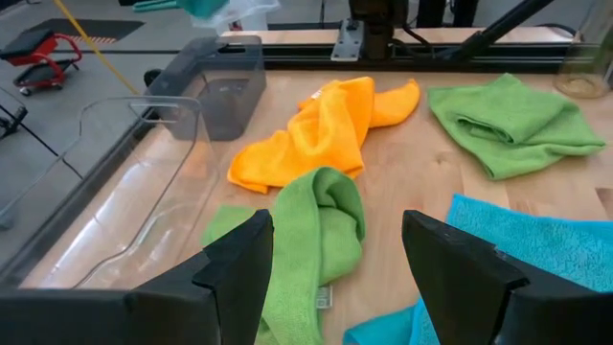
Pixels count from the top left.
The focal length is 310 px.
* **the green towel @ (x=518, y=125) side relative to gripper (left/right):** right
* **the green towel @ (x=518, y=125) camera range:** 15 inches
